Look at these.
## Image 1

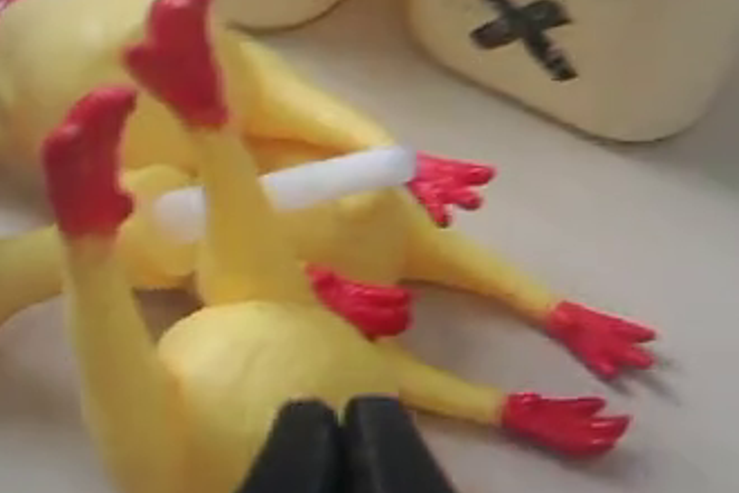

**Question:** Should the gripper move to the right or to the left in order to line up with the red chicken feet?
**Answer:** right

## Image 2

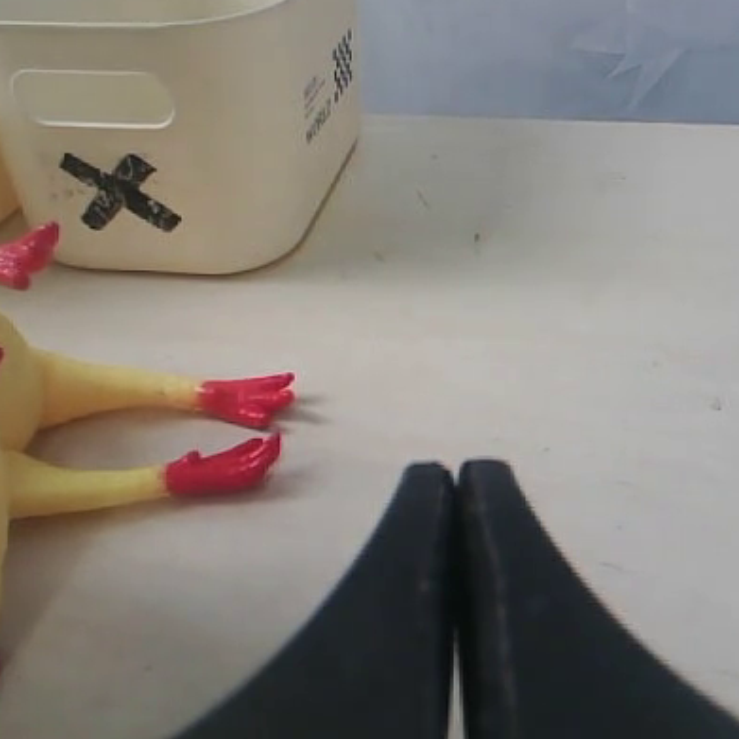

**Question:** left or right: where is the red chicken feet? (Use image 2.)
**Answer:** left

